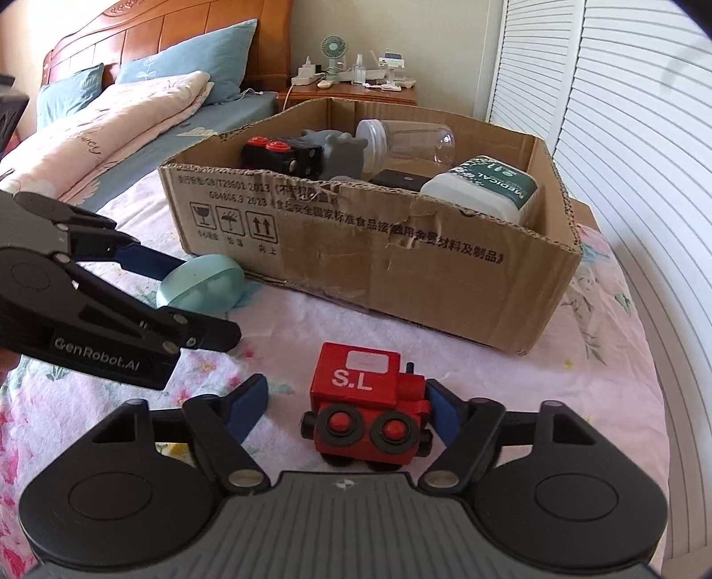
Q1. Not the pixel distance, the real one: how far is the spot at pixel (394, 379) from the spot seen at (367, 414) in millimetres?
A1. 18 millimeters

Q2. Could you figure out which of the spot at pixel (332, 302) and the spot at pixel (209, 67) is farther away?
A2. the spot at pixel (209, 67)

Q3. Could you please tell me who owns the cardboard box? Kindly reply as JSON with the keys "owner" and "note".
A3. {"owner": null, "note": "The photo can't show who owns the cardboard box."}

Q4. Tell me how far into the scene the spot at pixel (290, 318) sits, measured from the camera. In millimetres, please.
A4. 192 millimeters

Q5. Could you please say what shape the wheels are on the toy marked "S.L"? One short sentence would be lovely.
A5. The wheels are round.

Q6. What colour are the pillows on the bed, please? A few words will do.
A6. Blue

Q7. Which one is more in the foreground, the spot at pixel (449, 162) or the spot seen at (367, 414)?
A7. the spot seen at (367, 414)

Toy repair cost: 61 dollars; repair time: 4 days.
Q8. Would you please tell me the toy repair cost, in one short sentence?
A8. The toy repair cost is 61 dollars.

